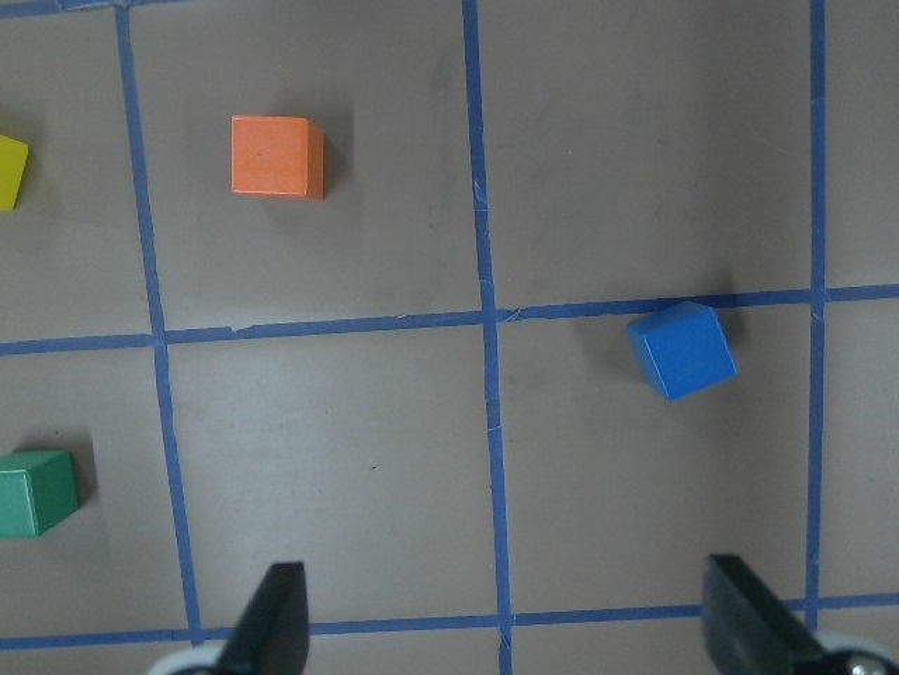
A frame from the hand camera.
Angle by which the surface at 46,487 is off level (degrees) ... 88 degrees
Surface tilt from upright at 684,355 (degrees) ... 88 degrees
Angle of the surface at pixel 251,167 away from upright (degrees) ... 87 degrees
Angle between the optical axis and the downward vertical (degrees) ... 8 degrees
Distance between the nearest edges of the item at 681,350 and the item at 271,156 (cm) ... 22.8 centimeters
